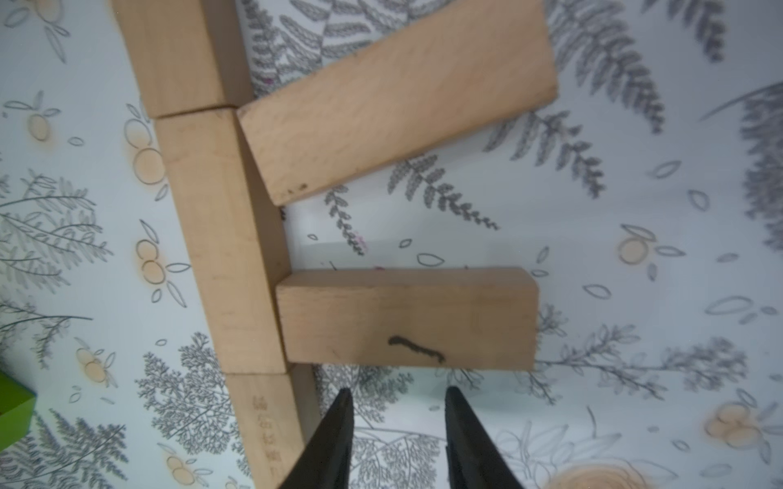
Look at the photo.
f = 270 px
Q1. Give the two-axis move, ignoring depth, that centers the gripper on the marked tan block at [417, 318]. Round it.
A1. 1cm to the right / 3cm up

